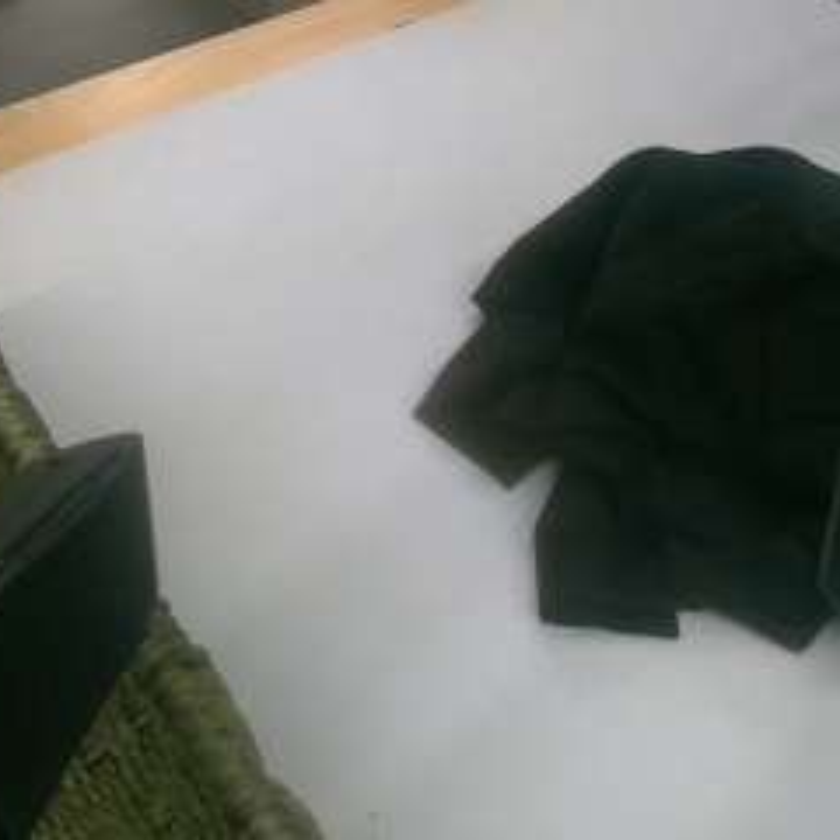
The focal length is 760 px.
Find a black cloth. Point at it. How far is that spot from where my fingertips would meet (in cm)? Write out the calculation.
Where the fingertips would meet: pixel (478, 463), depth ≈ 11.2 cm
Black cloth: pixel (736, 309), depth ≈ 23.5 cm
Forward = object depth - fingertip depth = 23.5 - 11.2 = 12.3 cm
Right of the fingertips ≈ 9.2 cm
Down from the fingertips ≈ -4.1 cm
Distance = sqrt(forward^2 + right^2 + down^2) = sqrt(12.3^2 + 9.2^2 + (-4.1)^2) = 15.9 cm
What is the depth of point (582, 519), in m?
0.252
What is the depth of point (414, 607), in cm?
23.2
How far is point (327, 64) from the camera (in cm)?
44.8
